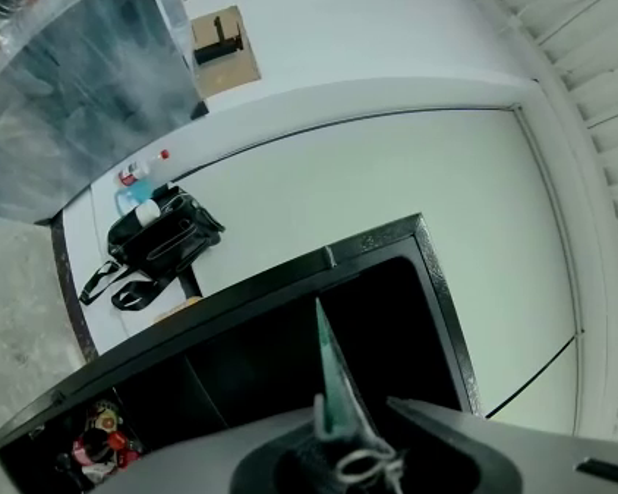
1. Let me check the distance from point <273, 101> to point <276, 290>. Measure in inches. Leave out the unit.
32.8
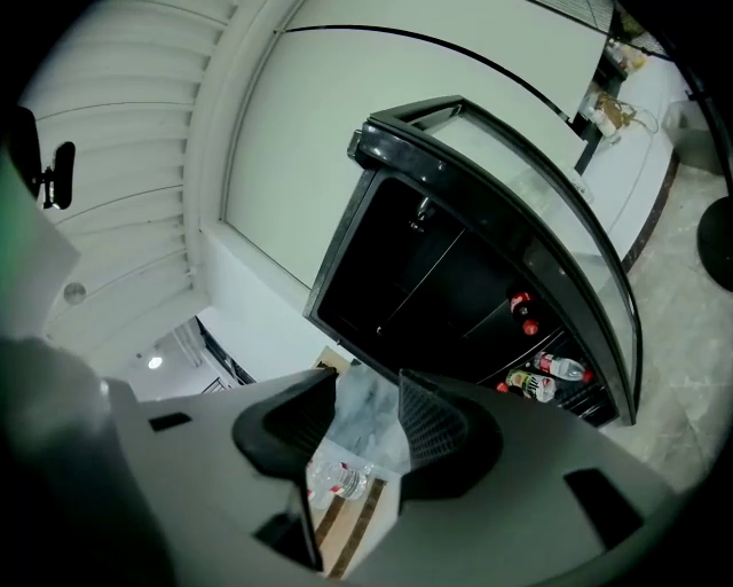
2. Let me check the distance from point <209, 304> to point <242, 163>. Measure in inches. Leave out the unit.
75.8
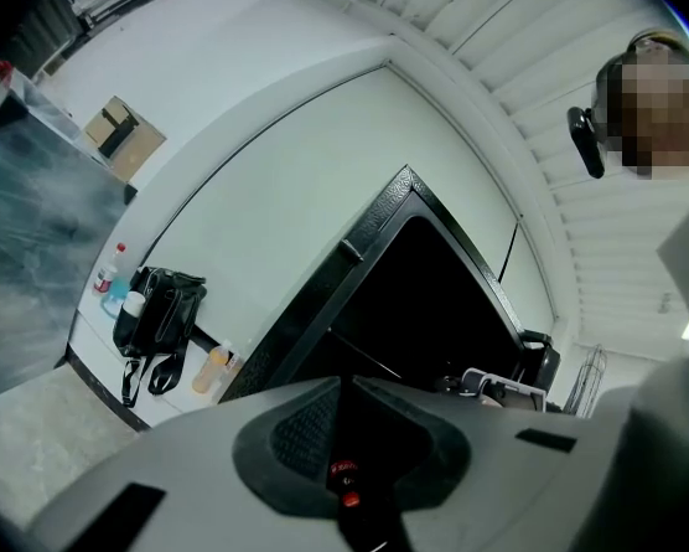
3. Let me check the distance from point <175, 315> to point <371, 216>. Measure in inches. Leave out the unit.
25.9
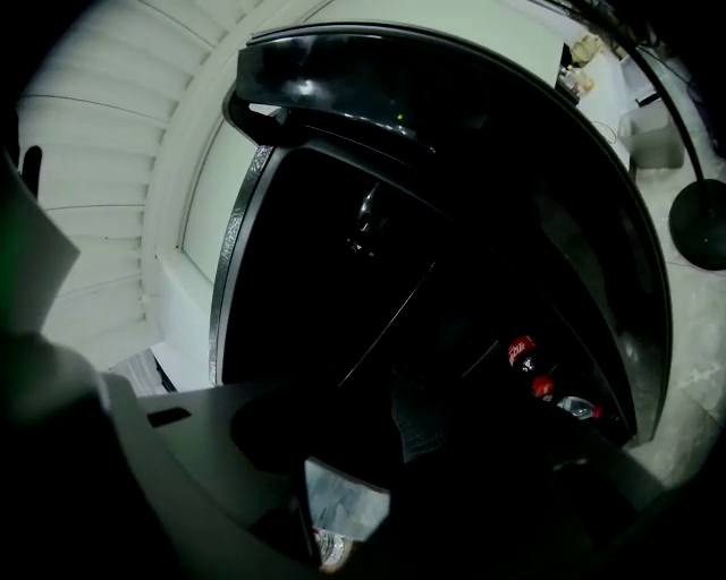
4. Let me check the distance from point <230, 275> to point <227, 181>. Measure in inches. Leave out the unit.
49.9
